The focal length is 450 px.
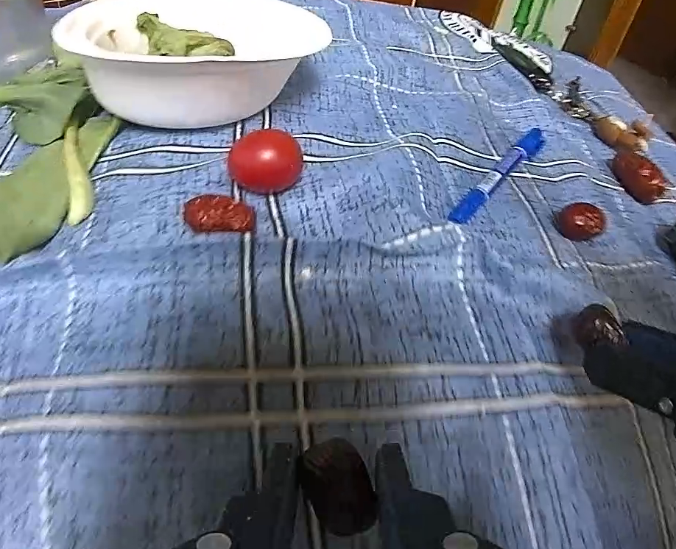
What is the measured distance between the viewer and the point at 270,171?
190 mm

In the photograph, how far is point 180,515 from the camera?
0.365 feet

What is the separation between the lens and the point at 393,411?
0.476 feet

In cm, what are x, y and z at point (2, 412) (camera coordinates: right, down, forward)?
(-11.5, 4.3, 11.8)

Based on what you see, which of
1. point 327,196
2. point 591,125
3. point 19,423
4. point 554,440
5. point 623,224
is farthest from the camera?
point 591,125

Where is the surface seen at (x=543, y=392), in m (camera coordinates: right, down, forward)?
(0.080, 0.044, 0.158)

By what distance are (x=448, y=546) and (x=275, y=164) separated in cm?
16.2

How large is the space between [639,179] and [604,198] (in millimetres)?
45

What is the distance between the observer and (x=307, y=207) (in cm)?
19.8

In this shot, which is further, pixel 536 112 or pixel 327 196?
pixel 536 112

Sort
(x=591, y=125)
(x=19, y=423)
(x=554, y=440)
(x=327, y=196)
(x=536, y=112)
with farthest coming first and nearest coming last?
(x=591, y=125), (x=536, y=112), (x=327, y=196), (x=554, y=440), (x=19, y=423)

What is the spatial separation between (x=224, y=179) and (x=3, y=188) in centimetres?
11.8

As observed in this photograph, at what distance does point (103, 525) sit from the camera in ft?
0.342

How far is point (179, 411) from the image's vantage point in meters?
0.132

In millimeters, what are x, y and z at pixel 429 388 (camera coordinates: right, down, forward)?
(32, 40, 152)

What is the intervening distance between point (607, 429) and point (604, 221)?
12.1 centimetres

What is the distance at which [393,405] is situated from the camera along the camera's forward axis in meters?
0.146

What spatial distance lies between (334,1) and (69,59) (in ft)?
0.839

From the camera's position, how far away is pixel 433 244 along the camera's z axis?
0.185 m

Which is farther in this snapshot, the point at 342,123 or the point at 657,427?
the point at 342,123

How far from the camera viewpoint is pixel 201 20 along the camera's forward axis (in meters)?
0.253

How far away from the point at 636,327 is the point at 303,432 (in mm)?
134

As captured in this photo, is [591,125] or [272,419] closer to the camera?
[272,419]
